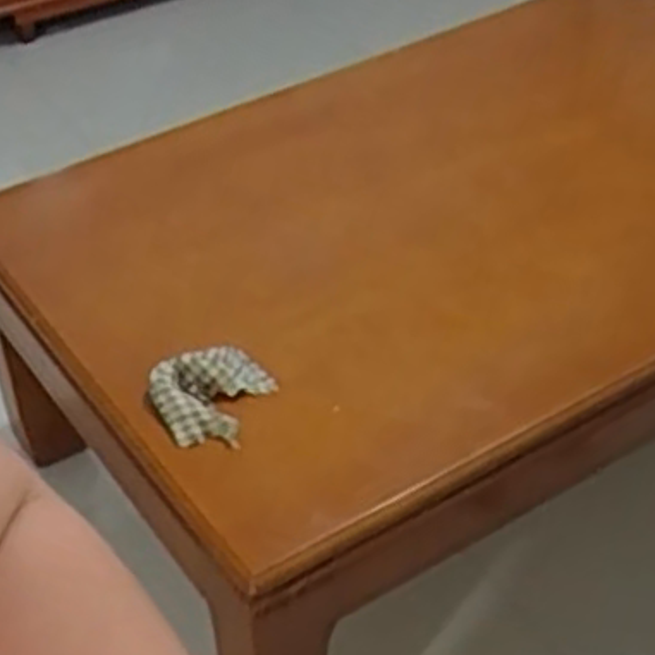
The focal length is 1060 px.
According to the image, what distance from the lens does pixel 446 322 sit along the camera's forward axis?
1.329 m

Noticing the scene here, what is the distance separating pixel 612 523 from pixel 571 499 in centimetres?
8.8

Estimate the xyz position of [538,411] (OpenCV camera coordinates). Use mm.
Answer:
(223, 91, 1163)

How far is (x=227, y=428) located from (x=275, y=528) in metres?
0.148

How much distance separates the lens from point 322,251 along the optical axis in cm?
144.1

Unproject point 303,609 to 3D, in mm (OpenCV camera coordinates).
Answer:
(-25, 291, 1084)

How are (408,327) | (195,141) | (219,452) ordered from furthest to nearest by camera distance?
(195,141), (408,327), (219,452)

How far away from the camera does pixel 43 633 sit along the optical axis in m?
0.304

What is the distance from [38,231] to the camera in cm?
151.9

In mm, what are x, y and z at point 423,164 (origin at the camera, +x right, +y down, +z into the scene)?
(131, -227, 1541)

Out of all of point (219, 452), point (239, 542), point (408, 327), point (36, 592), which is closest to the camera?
point (36, 592)

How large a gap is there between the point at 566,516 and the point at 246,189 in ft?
2.701

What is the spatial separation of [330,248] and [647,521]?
864mm

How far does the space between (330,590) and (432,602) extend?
22.54 inches

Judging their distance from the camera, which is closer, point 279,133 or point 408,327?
point 408,327

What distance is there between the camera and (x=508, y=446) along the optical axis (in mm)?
1157

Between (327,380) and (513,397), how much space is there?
206 millimetres

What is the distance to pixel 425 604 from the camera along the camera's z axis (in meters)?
1.638

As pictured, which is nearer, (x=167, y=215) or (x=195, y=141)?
(x=167, y=215)

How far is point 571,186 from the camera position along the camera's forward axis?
153.6 cm

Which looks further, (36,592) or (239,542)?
(239,542)

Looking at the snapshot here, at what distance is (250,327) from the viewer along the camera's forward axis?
4.386 ft

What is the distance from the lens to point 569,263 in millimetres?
1425
